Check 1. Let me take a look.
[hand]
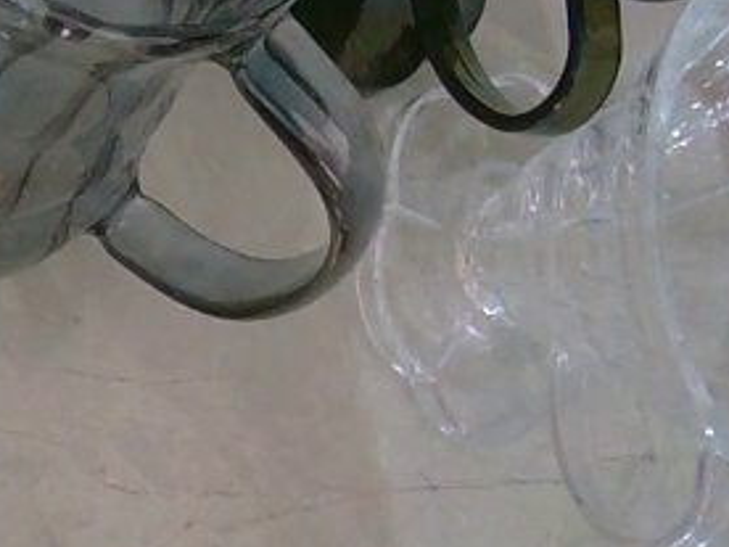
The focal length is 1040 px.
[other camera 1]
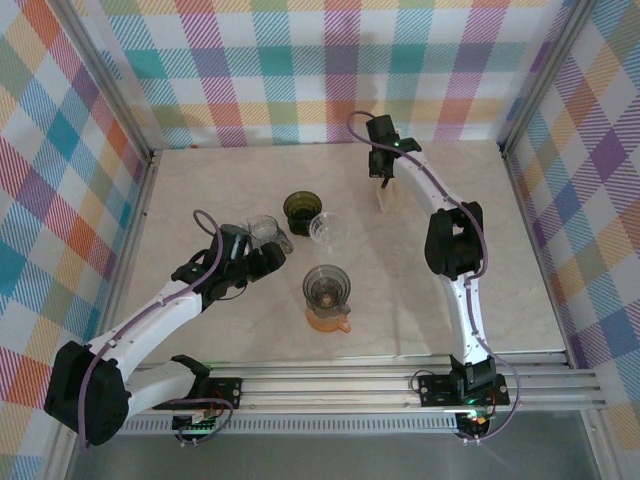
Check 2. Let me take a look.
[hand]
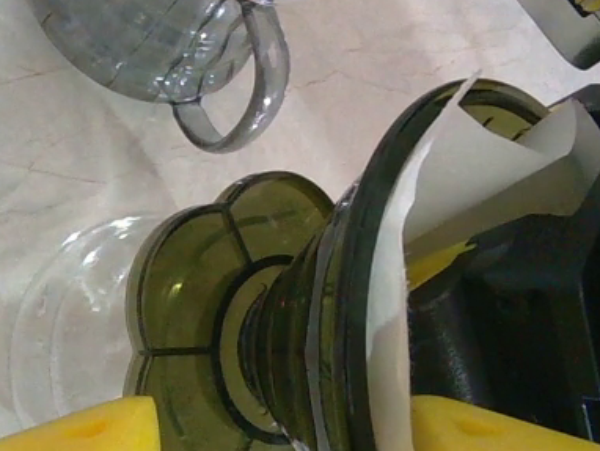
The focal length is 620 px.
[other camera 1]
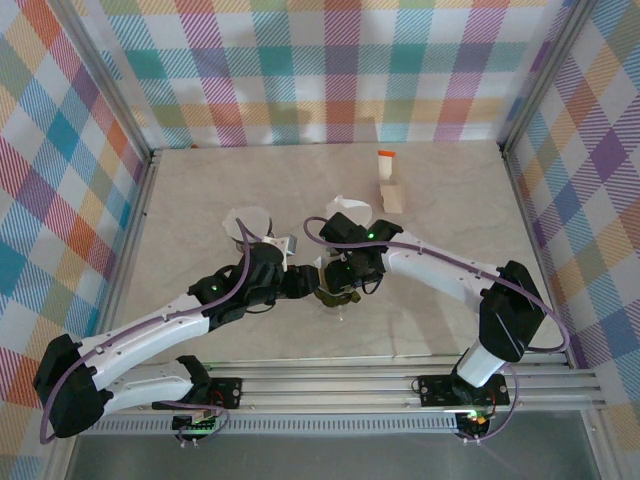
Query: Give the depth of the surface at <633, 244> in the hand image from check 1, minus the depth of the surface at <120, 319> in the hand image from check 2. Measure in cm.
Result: -4.3 cm.
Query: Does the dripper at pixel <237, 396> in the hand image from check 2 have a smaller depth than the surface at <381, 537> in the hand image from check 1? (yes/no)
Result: Yes.
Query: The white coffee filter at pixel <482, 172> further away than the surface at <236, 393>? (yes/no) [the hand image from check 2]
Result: No.
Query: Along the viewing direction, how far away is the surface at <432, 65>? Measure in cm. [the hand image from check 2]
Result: Around 40.9 cm.
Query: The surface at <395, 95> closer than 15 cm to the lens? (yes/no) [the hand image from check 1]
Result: No.
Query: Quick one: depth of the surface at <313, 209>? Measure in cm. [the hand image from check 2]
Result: Around 18.2 cm.
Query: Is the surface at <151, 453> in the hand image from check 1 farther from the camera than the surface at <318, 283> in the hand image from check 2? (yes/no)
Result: Yes.
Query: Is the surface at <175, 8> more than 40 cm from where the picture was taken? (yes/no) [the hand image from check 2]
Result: No.
